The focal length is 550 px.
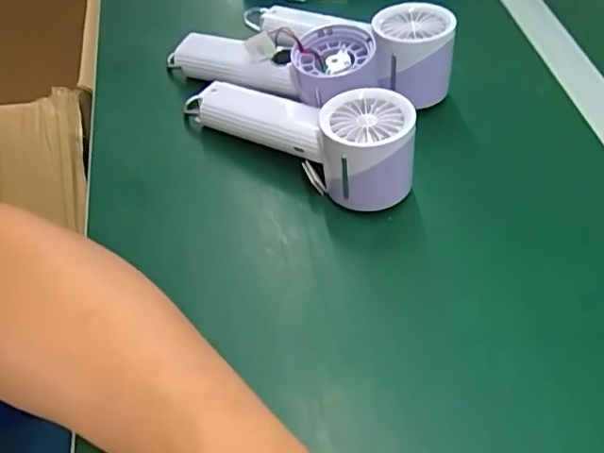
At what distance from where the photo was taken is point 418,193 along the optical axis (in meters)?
0.406

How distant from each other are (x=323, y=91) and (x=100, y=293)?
0.211m

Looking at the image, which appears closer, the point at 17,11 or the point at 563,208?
the point at 563,208

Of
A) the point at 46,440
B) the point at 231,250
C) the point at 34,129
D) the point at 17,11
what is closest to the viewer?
the point at 231,250

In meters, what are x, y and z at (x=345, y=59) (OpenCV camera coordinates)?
(0.033, -0.124, 0.413)

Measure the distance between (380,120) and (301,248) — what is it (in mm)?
101

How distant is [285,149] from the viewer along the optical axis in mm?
407

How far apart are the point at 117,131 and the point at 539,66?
36.8cm

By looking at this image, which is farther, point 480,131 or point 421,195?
point 480,131

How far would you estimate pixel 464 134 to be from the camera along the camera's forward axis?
17.92 inches

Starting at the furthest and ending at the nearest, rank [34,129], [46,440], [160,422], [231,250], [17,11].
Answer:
[46,440], [17,11], [34,129], [231,250], [160,422]

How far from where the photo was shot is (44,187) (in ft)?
1.565

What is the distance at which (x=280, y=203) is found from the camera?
40.7 cm

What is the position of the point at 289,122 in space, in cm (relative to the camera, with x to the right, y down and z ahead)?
(-0.9, -7.5, 39.7)

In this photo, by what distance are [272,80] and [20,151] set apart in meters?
0.231

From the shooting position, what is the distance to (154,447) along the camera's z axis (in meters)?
0.251

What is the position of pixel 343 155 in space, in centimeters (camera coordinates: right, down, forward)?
(2.7, -4.6, 35.4)

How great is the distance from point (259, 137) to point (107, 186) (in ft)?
0.410

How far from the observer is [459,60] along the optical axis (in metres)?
0.483

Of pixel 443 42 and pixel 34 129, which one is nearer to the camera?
pixel 443 42

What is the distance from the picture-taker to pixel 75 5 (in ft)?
2.474

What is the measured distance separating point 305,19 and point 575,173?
25.6 centimetres

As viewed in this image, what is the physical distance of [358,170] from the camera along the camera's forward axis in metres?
0.359
